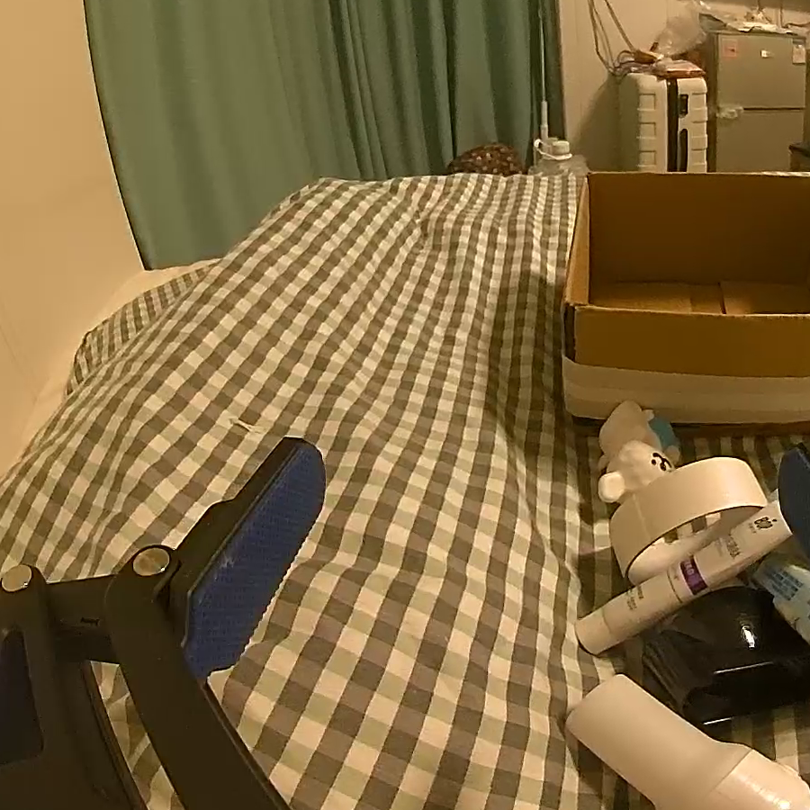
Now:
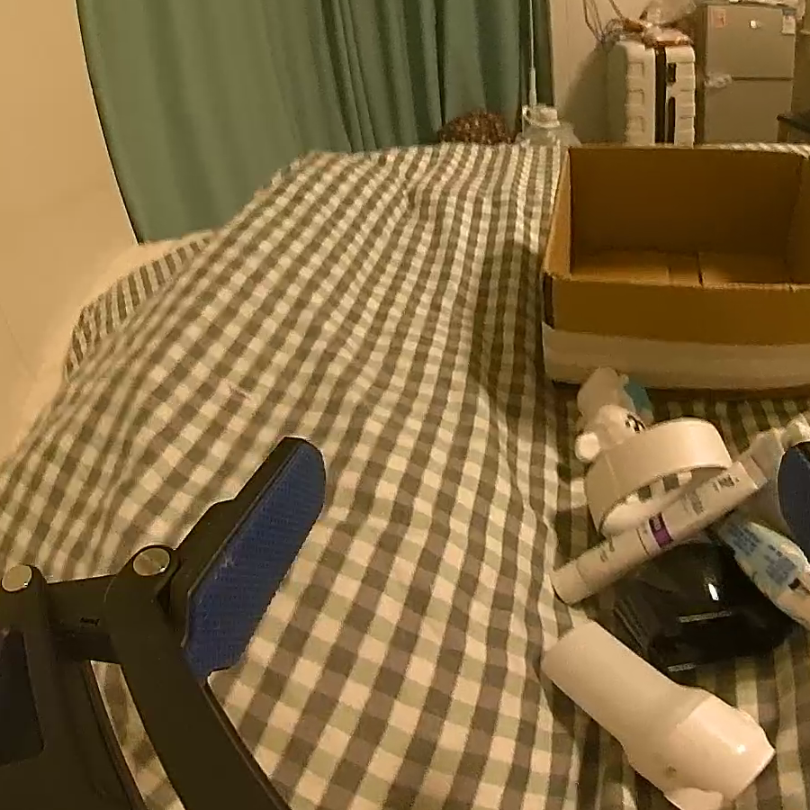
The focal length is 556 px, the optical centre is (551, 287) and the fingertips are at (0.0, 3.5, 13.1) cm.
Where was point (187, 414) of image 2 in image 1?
[184, 446]
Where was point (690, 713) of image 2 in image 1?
[730, 771]
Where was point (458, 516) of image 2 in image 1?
[475, 562]
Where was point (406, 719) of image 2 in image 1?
[419, 785]
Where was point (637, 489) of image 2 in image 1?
[666, 532]
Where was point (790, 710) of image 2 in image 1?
out of view
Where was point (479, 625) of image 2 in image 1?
[498, 681]
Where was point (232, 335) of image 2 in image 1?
[235, 364]
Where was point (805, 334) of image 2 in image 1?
out of view
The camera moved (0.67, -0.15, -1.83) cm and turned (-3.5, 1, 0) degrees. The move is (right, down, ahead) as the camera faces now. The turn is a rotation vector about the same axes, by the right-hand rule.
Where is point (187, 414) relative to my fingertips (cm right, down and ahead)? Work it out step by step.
In image 1: (184, 446)
Lens distortion: too large to triangulate
Estimated depth ≈ 24.3 cm
Right of the camera ≈ -19.3 cm
Down from the camera ≈ 6.7 cm
Offset = (right, down, depth) - fingertips = (-19.3, 6.7, 24.3) - (0.0, 3.5, 13.1) = (-19.3, 3.2, 11.2) cm
Between the fingers? no
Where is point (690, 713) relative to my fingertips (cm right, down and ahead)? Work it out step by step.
In image 1: (730, 771)
Lens distortion: too large to triangulate
Estimated depth ≈ 14.9 cm
Right of the camera ≈ 4.9 cm
Down from the camera ≈ 15.1 cm
Offset = (right, down, depth) - fingertips = (4.9, 15.1, 14.9) - (0.0, 3.5, 13.1) = (4.9, 11.6, 1.8) cm
Between the fingers? no
